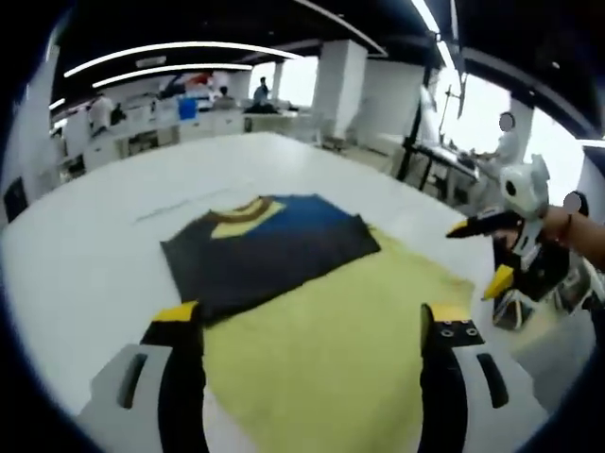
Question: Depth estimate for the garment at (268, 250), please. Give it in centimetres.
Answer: approx. 27.1 centimetres

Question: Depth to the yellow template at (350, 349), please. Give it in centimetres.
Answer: approx. 16.9 centimetres

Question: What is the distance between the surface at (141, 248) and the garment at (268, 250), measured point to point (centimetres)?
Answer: approx. 20.8 centimetres

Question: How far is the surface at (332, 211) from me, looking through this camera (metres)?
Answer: approx. 0.379 metres

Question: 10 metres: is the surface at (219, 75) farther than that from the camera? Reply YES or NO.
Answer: NO

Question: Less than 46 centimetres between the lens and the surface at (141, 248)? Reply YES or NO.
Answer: YES

